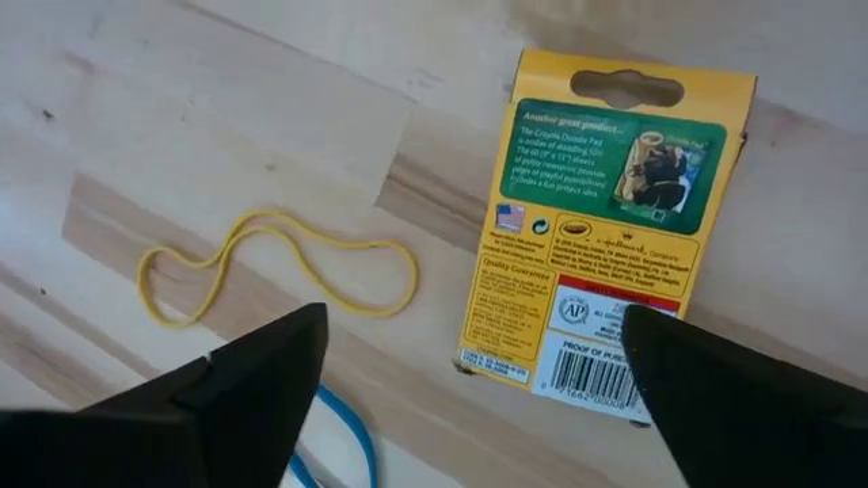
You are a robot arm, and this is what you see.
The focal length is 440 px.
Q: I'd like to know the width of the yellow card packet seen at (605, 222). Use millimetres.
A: 68 millimetres.
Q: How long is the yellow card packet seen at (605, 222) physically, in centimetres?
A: 11.3 centimetres.
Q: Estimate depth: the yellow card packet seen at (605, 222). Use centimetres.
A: 14.0 centimetres.
